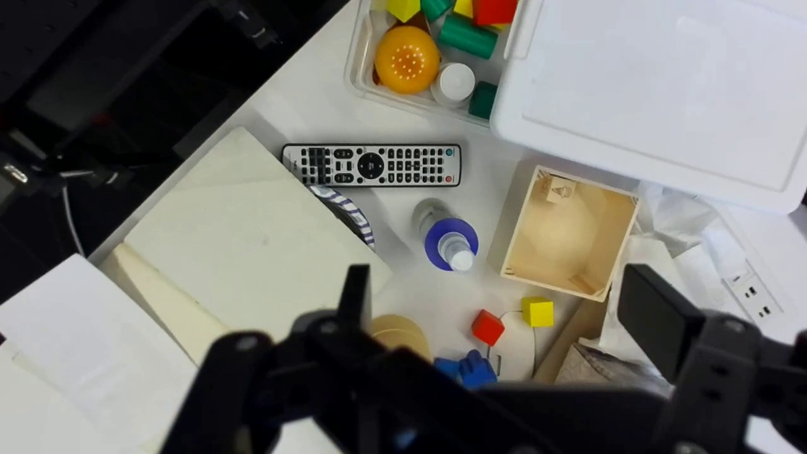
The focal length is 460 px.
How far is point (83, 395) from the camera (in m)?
0.53
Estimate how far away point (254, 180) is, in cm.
50.5
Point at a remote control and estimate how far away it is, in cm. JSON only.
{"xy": [348, 166], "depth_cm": 53.3}
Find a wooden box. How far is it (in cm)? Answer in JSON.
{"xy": [567, 218], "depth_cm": 59.2}
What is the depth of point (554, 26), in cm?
42.8
